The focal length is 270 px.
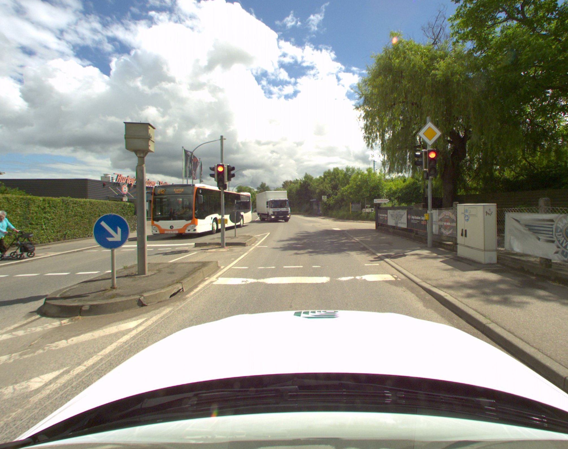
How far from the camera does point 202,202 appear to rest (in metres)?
15.5

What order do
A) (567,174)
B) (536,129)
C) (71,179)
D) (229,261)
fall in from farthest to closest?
(71,179), (536,129), (567,174), (229,261)

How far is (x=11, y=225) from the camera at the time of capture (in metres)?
9.91

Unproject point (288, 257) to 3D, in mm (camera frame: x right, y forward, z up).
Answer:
(184, 8464, -972)

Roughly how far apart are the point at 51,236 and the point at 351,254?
1320cm

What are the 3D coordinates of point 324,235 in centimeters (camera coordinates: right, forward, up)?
(215, 1413, -57)

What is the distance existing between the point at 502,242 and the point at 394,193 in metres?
32.4

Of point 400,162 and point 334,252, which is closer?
point 334,252

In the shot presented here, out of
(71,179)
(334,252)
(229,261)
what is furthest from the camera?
(71,179)

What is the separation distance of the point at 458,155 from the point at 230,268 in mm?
17740

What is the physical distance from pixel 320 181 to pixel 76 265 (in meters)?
47.6

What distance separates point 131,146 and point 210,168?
5027 millimetres

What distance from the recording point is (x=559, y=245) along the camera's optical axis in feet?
14.0

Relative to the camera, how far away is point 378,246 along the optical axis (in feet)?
31.0

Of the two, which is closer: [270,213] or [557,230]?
[557,230]

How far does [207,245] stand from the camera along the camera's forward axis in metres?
11.2

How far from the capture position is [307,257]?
833 centimetres

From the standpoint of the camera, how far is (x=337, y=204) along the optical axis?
140ft

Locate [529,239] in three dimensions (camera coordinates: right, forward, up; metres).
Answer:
(4.82, 4.92, -0.31)

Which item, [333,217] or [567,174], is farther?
[333,217]

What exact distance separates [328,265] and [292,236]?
7434mm

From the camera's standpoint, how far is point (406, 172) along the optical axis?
18563 millimetres

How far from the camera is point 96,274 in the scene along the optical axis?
284 inches
